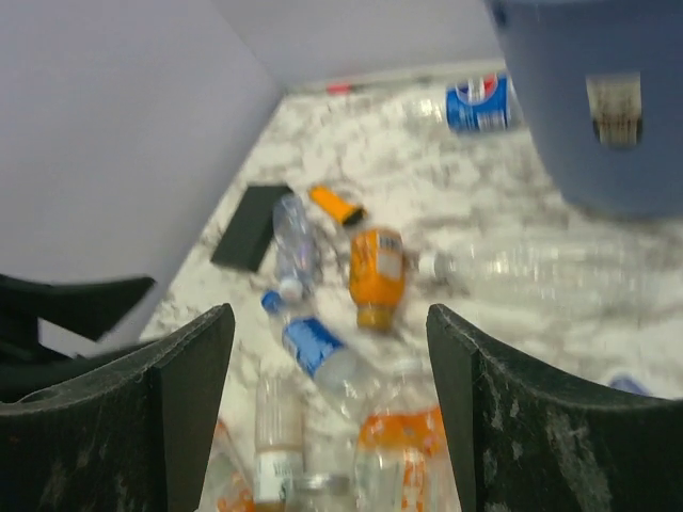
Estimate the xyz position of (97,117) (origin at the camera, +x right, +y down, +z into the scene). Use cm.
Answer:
(-40.6, -23.2, 67.9)

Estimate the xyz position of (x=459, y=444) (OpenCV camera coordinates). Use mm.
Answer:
(30, 48, 108)

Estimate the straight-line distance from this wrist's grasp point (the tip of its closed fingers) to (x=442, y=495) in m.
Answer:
0.273

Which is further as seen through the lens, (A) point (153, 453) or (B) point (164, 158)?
(B) point (164, 158)

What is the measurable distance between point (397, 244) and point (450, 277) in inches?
2.89

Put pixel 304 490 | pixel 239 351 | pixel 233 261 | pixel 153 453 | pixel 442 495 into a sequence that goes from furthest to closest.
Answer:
pixel 233 261 > pixel 239 351 > pixel 304 490 > pixel 442 495 > pixel 153 453

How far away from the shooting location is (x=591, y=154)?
0.335m

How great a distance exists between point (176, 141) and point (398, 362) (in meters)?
0.598

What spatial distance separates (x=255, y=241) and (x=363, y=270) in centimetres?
24.3

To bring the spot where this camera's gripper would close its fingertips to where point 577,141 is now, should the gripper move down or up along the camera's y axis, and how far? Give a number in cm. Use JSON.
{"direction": "up", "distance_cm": 11.4}

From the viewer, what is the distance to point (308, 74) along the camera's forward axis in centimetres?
85.4

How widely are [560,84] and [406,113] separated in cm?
39.6

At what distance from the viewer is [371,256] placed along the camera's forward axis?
48.2cm

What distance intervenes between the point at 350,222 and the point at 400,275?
13.5 centimetres

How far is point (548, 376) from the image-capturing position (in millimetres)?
82

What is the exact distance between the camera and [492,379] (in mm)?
83

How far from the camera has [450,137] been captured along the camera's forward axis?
59.3cm

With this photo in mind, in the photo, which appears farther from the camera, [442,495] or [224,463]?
[224,463]

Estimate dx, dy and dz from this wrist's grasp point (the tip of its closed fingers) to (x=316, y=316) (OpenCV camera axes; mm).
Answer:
(-32, 57, 414)

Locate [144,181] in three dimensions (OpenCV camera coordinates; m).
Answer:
(-0.362, -0.140, 0.753)

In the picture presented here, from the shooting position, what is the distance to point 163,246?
80.0cm

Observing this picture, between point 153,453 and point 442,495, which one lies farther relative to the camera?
point 442,495

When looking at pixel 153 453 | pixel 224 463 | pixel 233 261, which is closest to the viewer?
pixel 153 453

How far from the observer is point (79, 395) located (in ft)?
0.241

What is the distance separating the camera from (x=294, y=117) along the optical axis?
833 mm

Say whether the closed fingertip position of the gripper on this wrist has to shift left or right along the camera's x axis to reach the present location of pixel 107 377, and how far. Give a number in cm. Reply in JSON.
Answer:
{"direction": "left", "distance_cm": 4.3}

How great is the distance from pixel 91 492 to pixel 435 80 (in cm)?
71.8
